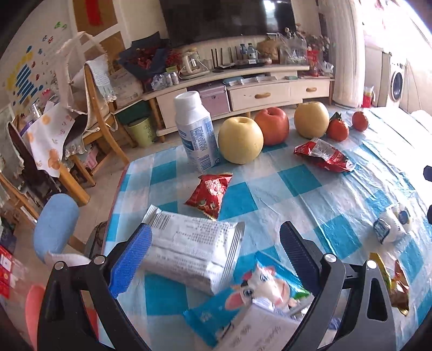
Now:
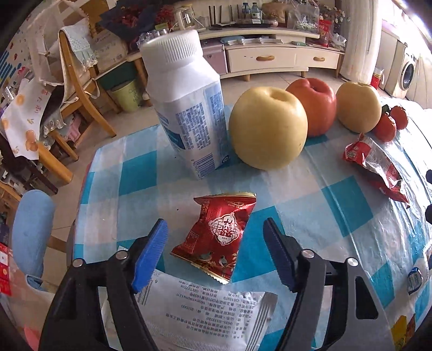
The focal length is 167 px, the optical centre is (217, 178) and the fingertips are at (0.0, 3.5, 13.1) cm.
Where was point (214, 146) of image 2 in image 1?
[209, 150]
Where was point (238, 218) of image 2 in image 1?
[222, 183]
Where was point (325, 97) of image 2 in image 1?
[276, 117]
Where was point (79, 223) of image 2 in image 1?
[117, 202]
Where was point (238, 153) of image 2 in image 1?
[224, 156]
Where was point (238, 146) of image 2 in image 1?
[223, 151]
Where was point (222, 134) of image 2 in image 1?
[214, 144]
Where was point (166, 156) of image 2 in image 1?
[182, 162]
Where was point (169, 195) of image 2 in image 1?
[184, 181]
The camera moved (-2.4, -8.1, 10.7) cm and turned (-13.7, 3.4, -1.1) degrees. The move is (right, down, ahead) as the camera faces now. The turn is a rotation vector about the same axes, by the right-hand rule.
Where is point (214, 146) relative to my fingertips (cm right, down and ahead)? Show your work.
Same point in image 1: (209, 150)
Lens distortion: small
Corrected for the turn = (209, 150) rotated by (13.7, -3.4, 1.1) degrees = (199, 106)
Disparity in y = 106 − 146 = -40 px
Pixels from centre = 106 − 178 = -72 px
Depth = (focal length × move down − pixels from centre × move ahead) ÷ disparity = (167 × (-8.1) − (-72) × 10.7) ÷ (-40) = (-1352.7 − (-770.4)) ÷ (-40) = -582.3 ÷ (-40) = 14.6 cm
Right of the camera = (x − centre x) × depth ÷ focal length = (214 − 217) × 14.6 ÷ 167 = -0.3 cm
Down from the camera = (y − centre y) × depth ÷ focal length = (146 − 178) × 14.6 ÷ 167 = -2.8 cm
Offset = (right, down, depth) − fingertips = (-0.3, -2.8, 14.6) − (0.0, 3.5, 13.1) = (-0.3, -6.3, 1.5) cm
Between the fingers? no
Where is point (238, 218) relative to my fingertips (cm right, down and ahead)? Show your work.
Same point in image 1: (222, 183)
Lens distortion: small
Corrected for the turn = (222, 183) rotated by (13.7, -3.4, 1.1) degrees = (212, 143)
Disparity in y = 143 − 218 = -75 px
Pixels from centre = 143 − 178 = -35 px
Depth = (focal length × move down − pixels from centre × move ahead) ÷ disparity = (167 × (-8.1) − (-35) × 10.7) ÷ (-75) = (-1352.7 − (-374.5)) ÷ (-75) = -978.2 ÷ (-75) = 13.0 cm
Right of the camera ≈ 1.7 cm
Down from the camera ≈ 3.3 cm
Offset = (right, down, depth) − fingertips = (1.7, 3.3, 13.0) − (0.0, 3.5, 13.1) = (1.7, -0.2, -0.1) cm
Between the fingers? yes
